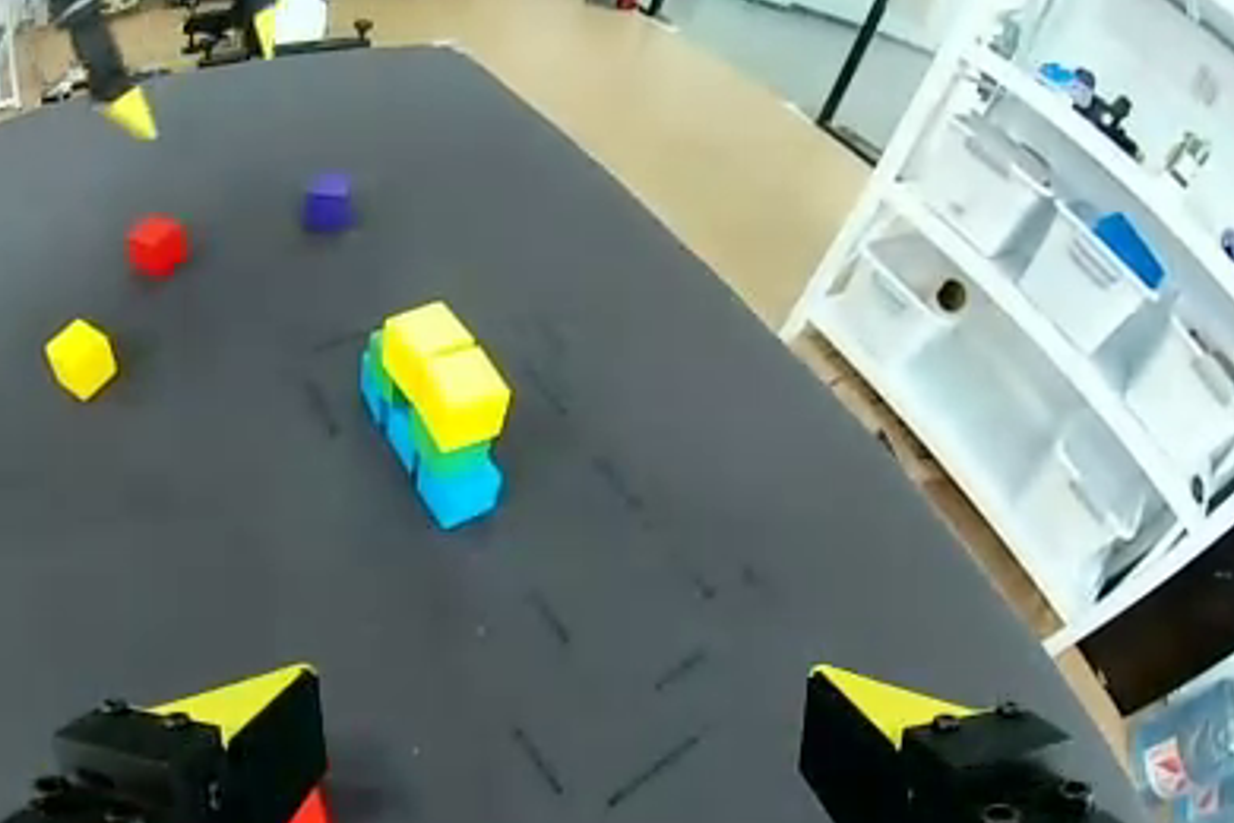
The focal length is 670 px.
Which arrow key, right or left, moves a cursor on this image from the red cube at pixel [156, 242] toward the yellow cube at pixel [463, 403]?
Answer:
right
Turning the camera which way, left or right, would fail to move the red cube at pixel [156, 242] toward the centre of the frame?
Answer:
right
